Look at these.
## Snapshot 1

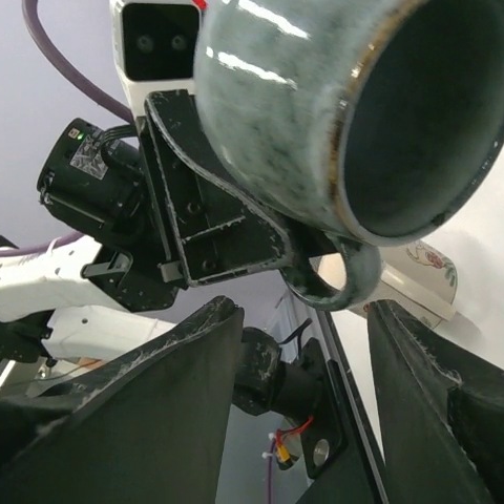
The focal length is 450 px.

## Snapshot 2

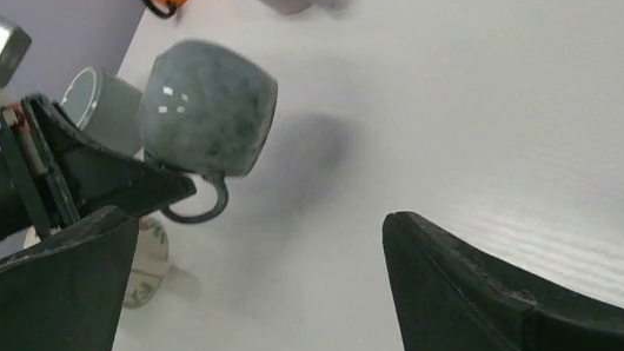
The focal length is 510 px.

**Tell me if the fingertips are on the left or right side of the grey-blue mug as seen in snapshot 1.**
Left

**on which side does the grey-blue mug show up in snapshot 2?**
Left

